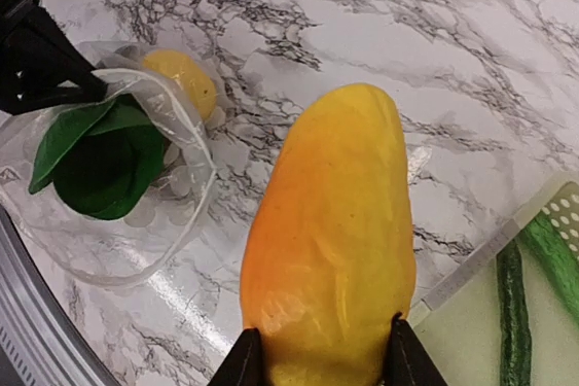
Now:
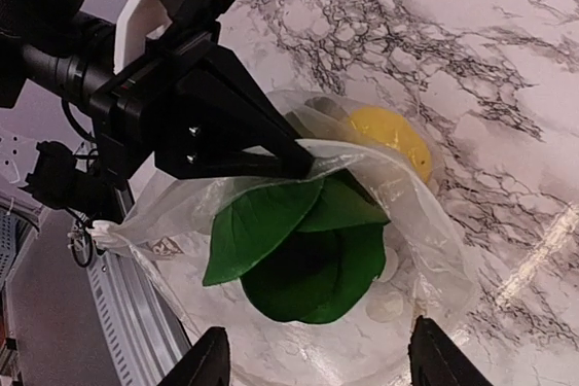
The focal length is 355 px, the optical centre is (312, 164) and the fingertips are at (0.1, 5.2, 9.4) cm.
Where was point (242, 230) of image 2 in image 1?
[51, 142]
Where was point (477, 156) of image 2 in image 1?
[262, 87]
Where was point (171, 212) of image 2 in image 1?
[9, 142]
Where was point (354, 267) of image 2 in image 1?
[142, 173]
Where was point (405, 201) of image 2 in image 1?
[164, 109]
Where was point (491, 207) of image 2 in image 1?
[272, 127]
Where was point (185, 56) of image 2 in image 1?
[12, 17]
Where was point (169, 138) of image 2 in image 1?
[3, 83]
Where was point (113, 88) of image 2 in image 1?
out of view
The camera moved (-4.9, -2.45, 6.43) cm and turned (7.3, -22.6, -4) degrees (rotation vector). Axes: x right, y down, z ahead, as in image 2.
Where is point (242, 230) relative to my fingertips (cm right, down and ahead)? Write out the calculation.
Match in image 1: (51, 142)
Lens distortion: too large to triangulate
Depth: about 17.5 cm
Right of the camera: about -3.6 cm
Down from the camera: about 3.3 cm
Offset = (right, down, depth) - fingertips = (-3.6, 3.3, 17.5) - (0.1, 5.2, 9.4) = (-3.7, -1.9, 8.1) cm
Would the fingertips close on that exact spot? no
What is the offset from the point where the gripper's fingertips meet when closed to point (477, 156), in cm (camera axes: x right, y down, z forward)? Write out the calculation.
Match in image 1: (262, 87)
Lens distortion: too large to triangulate
Depth: about 28.0 cm
Right of the camera: about 14.0 cm
Down from the camera: about -0.6 cm
Offset = (right, down, depth) - fingertips = (14.0, -0.6, 28.0) - (0.1, 5.2, 9.4) = (13.9, -5.8, 18.6) cm
Would the fingertips close on that exact spot? no
